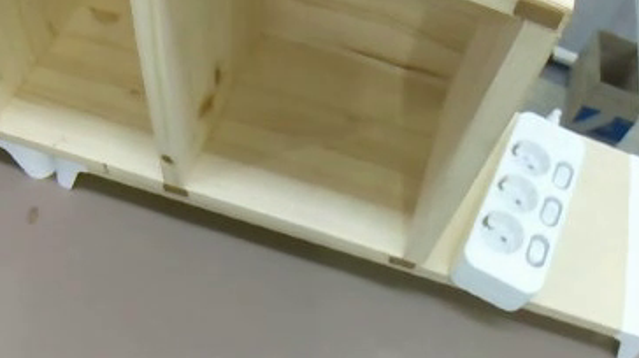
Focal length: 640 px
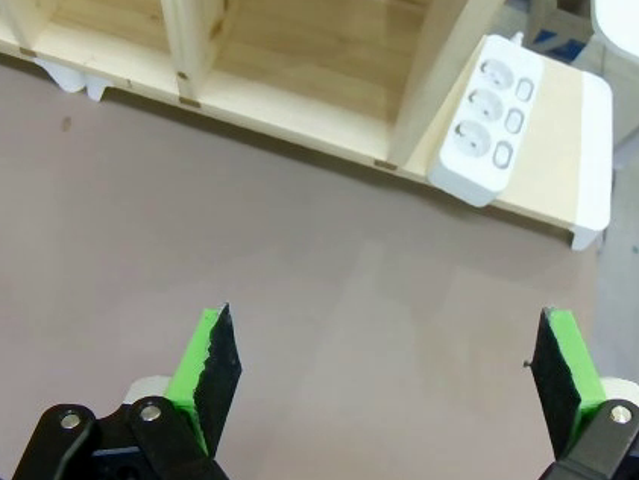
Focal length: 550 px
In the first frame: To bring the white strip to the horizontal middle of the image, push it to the left.
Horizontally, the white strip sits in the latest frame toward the right.
